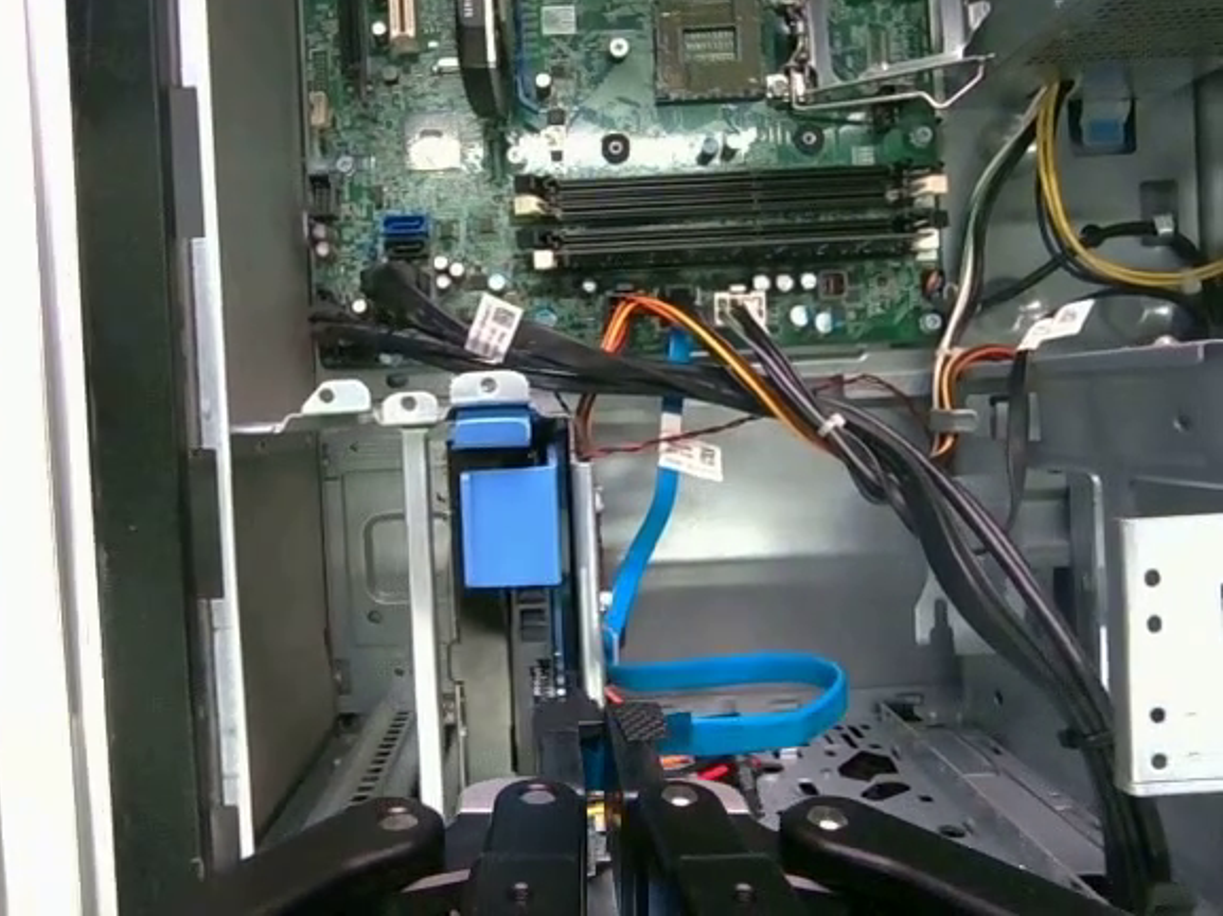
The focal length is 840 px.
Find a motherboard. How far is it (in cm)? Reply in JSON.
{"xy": [560, 121], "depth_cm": 32.7}
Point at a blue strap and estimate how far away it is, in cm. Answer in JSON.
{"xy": [694, 734], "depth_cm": 16.7}
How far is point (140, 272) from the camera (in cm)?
17.2
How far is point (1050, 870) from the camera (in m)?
0.216
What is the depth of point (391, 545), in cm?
34.5
